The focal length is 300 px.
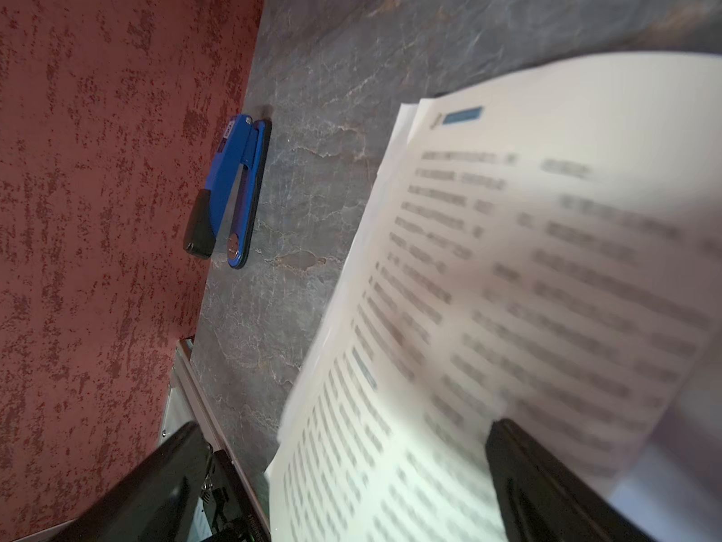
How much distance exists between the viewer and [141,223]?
1.313ft

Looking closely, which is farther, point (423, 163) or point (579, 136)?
point (423, 163)

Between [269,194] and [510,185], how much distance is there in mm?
248

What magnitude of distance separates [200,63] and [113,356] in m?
0.41

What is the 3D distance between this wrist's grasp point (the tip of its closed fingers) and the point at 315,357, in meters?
0.15

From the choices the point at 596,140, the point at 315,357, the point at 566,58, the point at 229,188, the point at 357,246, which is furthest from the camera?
the point at 229,188

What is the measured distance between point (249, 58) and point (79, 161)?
25.9 cm

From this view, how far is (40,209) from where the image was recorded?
1.077ft

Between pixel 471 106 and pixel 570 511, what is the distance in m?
0.16

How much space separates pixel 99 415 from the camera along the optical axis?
439mm

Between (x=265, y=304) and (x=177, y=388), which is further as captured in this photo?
(x=177, y=388)

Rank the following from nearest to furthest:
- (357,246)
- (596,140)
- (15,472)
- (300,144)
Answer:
(596,140) → (357,246) → (300,144) → (15,472)

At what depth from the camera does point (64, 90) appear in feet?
1.03

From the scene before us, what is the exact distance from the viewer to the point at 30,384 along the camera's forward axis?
0.37 m

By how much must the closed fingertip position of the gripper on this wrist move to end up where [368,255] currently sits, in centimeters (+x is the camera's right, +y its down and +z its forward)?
(1.0, -5.9, 10.9)

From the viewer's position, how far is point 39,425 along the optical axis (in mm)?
393

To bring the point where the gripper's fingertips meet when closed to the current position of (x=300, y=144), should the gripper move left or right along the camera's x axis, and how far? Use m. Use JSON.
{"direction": "left", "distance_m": 0.053}

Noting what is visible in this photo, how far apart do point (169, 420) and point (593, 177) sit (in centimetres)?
59.3

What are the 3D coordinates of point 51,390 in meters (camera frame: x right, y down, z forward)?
(-0.423, 0.152, 0.389)

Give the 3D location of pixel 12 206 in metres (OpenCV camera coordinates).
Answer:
(-0.389, -0.067, 0.313)

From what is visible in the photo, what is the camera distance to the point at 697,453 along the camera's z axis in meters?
0.10

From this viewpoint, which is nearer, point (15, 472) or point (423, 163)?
point (423, 163)

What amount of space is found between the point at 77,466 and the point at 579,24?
717 mm

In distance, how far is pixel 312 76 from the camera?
276mm

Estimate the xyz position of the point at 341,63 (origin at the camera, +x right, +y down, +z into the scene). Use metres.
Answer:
(-0.017, -0.160, 0.249)

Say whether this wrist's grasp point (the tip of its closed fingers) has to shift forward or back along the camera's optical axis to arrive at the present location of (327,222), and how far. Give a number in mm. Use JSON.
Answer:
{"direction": "forward", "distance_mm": 150}

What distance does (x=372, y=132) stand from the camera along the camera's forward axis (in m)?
0.22
